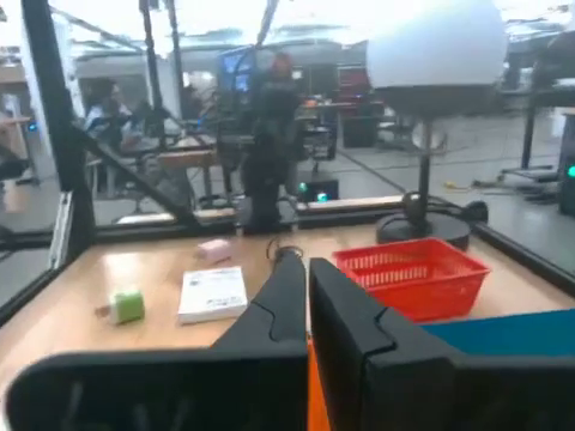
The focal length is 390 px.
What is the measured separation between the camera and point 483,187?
13.257ft

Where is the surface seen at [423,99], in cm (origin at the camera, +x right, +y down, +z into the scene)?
(19.5, -16.7, 56.2)

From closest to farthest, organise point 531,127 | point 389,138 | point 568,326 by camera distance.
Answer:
point 568,326
point 531,127
point 389,138

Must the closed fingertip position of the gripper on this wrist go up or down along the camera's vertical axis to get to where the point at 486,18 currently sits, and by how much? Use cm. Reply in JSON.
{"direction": "up", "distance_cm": 28.4}

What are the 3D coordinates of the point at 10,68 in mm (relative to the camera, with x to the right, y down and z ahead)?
(-2796, -1478, 3806)

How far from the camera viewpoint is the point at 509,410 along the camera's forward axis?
0.037 meters

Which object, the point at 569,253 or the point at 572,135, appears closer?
the point at 569,253

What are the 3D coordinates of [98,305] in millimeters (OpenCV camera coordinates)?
(-258, 123, 522)

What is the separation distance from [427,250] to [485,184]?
13.155 feet

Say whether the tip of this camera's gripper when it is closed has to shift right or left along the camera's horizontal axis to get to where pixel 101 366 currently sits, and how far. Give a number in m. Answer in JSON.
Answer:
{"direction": "left", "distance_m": 0.025}

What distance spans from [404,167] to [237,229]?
4.119 metres

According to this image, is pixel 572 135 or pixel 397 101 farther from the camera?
pixel 572 135

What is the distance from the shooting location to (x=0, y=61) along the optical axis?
3.767 m

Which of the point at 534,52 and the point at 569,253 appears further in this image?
the point at 534,52

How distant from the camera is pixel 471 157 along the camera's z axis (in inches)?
199.56

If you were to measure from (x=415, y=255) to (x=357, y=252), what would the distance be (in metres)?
0.084

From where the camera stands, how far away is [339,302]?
0.250ft

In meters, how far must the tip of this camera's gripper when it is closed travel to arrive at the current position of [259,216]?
0.651

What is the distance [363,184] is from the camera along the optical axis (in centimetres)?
392.6

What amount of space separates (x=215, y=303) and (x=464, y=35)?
0.484 meters

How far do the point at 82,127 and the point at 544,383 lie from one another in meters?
0.791

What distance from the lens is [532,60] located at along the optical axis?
386.3 centimetres

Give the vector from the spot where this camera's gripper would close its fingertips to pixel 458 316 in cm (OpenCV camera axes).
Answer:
(18.9, 9.9, 34.3)

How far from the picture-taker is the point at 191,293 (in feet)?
1.661

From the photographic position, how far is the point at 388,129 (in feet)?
16.237

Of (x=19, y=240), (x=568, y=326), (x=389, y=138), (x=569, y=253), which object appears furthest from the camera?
(x=389, y=138)

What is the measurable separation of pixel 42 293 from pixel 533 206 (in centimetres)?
406.3
